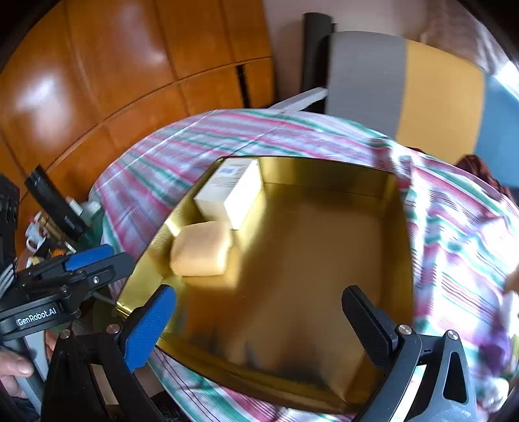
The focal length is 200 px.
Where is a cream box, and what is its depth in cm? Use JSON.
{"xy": [230, 195], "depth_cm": 23.4}
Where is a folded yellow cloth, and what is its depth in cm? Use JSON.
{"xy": [201, 250], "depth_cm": 20.3}
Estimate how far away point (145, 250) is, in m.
0.20
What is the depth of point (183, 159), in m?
0.43
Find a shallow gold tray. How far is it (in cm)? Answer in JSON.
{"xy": [324, 260], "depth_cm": 21.2}
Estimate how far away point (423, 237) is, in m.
0.20
